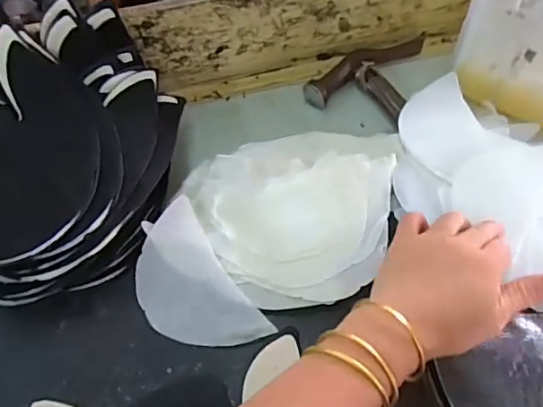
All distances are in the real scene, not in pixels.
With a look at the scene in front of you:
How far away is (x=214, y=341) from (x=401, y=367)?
158 mm

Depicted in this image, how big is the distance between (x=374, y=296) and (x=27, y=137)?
1.090 feet

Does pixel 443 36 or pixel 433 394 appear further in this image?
pixel 443 36

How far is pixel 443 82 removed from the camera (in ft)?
1.670

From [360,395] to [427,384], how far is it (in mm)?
108

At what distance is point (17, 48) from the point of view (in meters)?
0.466

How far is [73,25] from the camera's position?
45.9 cm

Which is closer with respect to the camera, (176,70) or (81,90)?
(81,90)

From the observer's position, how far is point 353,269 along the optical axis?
0.405m

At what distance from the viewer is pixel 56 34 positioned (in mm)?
469

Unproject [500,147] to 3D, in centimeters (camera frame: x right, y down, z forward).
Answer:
(20.1, -4.9, 45.4)

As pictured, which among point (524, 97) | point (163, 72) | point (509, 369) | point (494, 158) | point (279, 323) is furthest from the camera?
point (163, 72)

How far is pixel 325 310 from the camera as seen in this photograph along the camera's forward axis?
0.397 m

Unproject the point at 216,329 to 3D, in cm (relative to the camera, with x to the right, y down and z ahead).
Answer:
(-4.2, 9.7, 39.9)

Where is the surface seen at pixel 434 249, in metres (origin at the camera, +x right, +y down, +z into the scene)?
(0.111, 0.031, 0.350)

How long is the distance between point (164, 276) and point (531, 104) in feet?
1.222

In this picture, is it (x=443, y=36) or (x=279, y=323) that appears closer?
(x=279, y=323)

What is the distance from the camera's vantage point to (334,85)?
1.764 ft

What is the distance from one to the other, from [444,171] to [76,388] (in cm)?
34.3

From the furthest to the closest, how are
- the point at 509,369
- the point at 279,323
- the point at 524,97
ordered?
the point at 524,97, the point at 279,323, the point at 509,369

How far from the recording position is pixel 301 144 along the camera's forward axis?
51.0cm

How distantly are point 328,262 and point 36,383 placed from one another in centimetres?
24.2

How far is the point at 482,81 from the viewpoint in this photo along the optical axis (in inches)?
19.75
